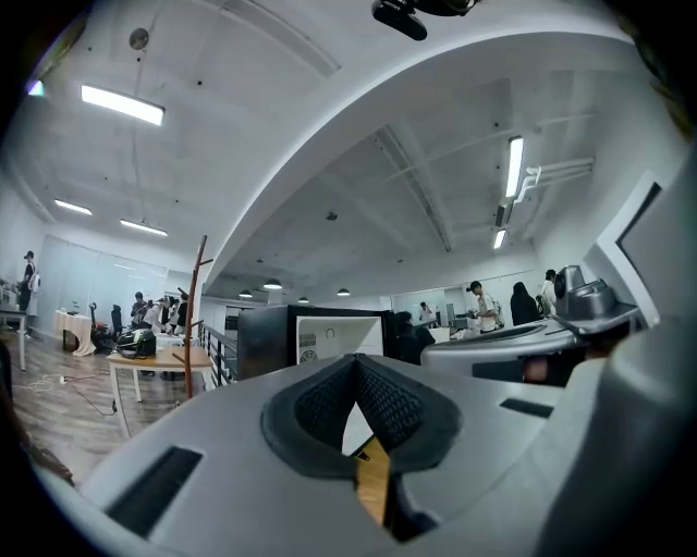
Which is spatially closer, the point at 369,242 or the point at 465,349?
the point at 465,349

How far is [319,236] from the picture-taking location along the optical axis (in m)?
3.885

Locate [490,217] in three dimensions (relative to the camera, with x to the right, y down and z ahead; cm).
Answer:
(340.4, -144.4, 313.2)

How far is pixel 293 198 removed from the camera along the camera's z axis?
267.0 centimetres

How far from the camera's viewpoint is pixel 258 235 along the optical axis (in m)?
3.517

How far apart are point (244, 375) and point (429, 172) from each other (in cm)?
310.2

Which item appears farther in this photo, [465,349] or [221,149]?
[221,149]

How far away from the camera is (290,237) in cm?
378.7

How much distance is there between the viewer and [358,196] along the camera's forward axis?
2759 mm

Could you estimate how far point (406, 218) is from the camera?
11.076 feet

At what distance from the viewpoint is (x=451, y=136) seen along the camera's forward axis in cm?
154.6

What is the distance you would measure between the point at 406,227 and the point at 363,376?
4.086 m

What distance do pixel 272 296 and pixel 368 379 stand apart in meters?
6.201

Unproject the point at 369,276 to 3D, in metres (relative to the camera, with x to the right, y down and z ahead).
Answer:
(0.690, 0.013, 5.667)

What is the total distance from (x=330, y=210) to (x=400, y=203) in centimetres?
136.2

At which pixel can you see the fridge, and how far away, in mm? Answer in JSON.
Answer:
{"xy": [317, 341], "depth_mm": 589}

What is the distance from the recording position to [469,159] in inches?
72.62

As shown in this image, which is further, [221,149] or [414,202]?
[414,202]
